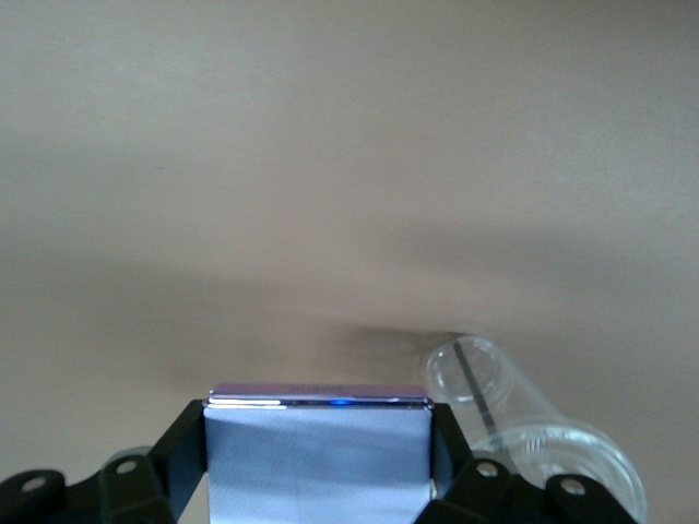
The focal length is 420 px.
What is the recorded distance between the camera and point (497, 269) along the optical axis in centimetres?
30.8

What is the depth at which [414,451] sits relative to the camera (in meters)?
0.136

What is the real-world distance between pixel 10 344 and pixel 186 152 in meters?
0.211

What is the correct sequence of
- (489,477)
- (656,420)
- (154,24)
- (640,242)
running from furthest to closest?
1. (656,420)
2. (640,242)
3. (154,24)
4. (489,477)

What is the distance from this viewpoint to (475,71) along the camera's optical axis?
10.88 inches

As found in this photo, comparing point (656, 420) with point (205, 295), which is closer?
point (205, 295)

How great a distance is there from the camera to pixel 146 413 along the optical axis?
34.1cm

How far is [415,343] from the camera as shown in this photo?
322 millimetres

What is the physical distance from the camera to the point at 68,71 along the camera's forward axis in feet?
0.915

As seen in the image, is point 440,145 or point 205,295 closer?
point 440,145

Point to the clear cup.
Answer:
(524,420)

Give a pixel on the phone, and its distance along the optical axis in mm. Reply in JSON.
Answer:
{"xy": [321, 455], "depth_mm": 136}

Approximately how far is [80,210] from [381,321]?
23.3cm

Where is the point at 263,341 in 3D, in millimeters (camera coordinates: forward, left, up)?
(323, 68, -59)

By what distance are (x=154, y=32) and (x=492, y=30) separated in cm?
21.9

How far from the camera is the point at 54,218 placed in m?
0.303

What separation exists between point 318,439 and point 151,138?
245mm

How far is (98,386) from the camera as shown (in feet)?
1.101

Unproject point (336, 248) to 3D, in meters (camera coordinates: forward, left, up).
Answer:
(0.305, 0.011, 0.011)
